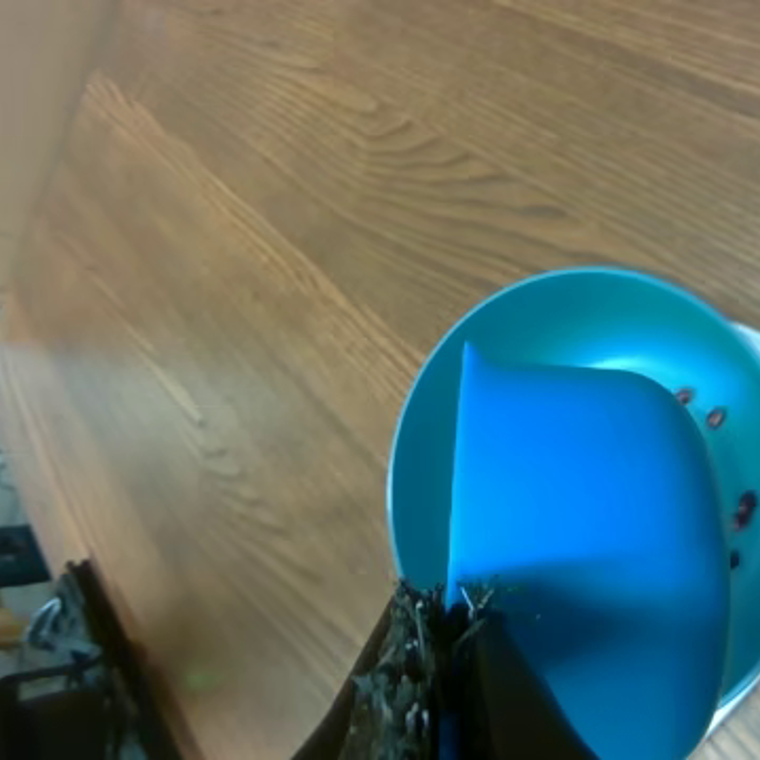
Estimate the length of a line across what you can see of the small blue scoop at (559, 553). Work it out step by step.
True size ≈ 4.6 cm
Opposite edges: (450, 546), (726, 565)
Apparent size = sqrt((726 - 450)^2 + (565 - 546)^2) = 277 px
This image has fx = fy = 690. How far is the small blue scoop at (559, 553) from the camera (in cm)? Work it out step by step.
Depth = focal length * true size / apparent size = 690 * 4.6 / 277 = 11.5 cm
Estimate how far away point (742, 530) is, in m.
0.261
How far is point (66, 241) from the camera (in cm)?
76.0
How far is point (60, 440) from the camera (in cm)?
71.3
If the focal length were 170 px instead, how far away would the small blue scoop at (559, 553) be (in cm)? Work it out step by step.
Depth = focal length * true size / apparent size = 170 * 4.6 / 277 = 2.8 cm
